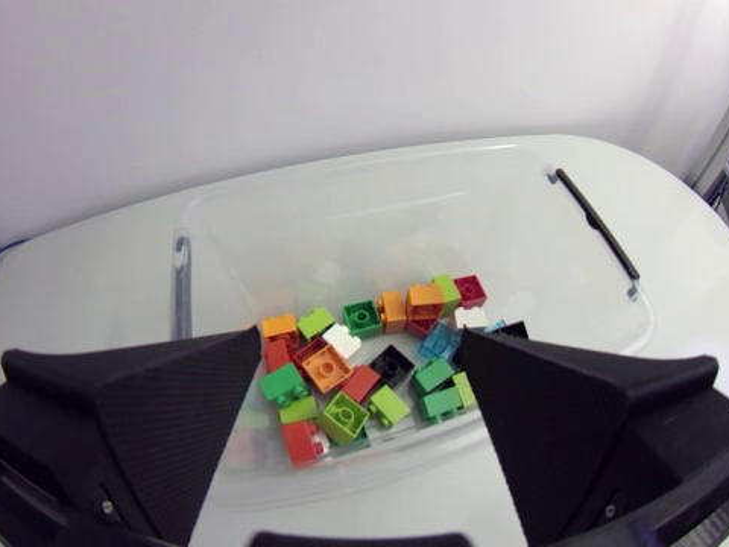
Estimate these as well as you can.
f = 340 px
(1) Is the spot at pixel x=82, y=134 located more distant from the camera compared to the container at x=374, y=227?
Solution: yes
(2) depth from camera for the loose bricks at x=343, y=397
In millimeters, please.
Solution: Maybe 268 millimeters.
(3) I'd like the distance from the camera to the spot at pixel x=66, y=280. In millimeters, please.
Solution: Looks like 357 millimeters.
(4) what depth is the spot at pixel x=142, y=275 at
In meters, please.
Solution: It's about 0.371 meters away.
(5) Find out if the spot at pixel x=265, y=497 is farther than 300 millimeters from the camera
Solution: no
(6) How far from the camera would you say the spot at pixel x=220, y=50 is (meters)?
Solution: The depth is 0.318 meters.
